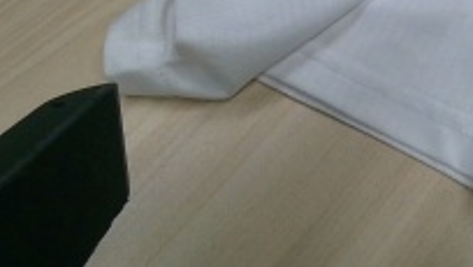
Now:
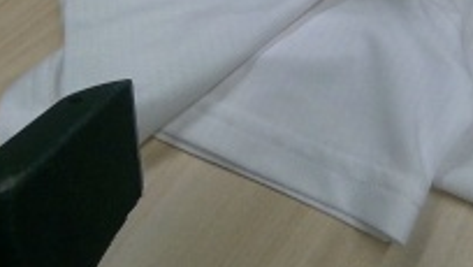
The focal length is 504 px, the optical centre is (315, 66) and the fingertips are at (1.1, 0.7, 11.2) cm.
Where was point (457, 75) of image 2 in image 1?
out of view
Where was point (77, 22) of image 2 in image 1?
out of view
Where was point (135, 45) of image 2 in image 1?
out of view
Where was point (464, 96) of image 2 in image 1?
out of view
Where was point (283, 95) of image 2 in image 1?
[391, 45]
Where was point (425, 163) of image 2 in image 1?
out of view
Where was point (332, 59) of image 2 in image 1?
[444, 12]
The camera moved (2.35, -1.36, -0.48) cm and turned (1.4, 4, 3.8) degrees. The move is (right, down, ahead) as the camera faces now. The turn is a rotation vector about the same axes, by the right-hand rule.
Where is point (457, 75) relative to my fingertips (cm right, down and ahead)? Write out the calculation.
In image 1: out of view, so can't triangulate
Estimated depth ≈ 16.5 cm
Right of the camera = (x - centre x) * depth / focal length = (457 - 315) * 16.5 / 504 = 4.6 cm
Down from the camera = (y - centre y) * depth / focal length = (75 - 66) * 16.5 / 504 = 0.3 cm
From the fingertips = (right, down, depth) - fingertips = (4.6, 0.3, 16.5) - (1.1, 0.7, 11.2) = (3.5, -0.4, 5.3) cm
Is that point where the fingertips would close? no
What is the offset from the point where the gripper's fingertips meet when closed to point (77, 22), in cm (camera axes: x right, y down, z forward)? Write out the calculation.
In image 1: out of view, so can't triangulate
Estimated depth ≈ 17.3 cm
Right of the camera = (x - centre x) * depth / focal length = (77 - 315) * 17.3 / 504 = -8.2 cm
Down from the camera = (y - centre y) * depth / focal length = (22 - 66) * 17.3 / 504 = -1.5 cm
From the fingertips = (right, down, depth) - fingertips = (-8.2, -1.5, 17.3) - (1.1, 0.7, 11.2) = (-9.3, -2.2, 6.1) cm
Is that point where the fingertips would close? no
